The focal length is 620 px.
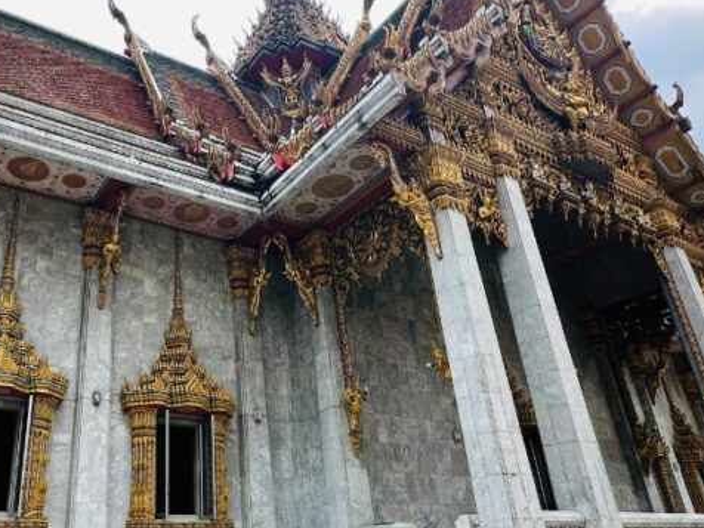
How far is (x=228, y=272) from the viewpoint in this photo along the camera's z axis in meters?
9.52

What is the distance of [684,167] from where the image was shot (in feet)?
40.7

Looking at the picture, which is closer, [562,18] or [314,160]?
[314,160]

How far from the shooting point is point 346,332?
9.43 metres

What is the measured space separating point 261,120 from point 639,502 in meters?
10.5

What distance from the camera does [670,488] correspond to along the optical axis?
13682 millimetres

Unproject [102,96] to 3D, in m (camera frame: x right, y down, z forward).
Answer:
(-4.32, -2.90, 10.20)

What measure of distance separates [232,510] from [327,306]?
10.6 feet

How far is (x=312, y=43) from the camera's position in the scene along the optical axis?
1588cm

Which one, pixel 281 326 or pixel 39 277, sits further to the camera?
pixel 281 326

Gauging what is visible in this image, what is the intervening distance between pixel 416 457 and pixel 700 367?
14.7ft

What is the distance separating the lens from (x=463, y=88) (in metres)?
9.08

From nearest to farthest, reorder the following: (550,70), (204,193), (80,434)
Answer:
(80,434) → (204,193) → (550,70)

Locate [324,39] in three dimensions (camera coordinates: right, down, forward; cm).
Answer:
(-86, -578, 1654)

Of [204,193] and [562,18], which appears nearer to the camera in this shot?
[204,193]

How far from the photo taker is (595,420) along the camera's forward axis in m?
13.6

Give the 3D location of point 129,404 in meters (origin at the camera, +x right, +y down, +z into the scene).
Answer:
(-2.91, 1.84, 7.61)

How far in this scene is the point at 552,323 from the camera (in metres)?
7.78

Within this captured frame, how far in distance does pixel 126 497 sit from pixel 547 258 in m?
10.0

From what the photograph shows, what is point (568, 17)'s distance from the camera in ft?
38.6

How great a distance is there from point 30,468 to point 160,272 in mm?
3347

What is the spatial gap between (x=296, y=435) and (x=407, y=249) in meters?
4.17

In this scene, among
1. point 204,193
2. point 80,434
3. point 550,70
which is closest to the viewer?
point 80,434
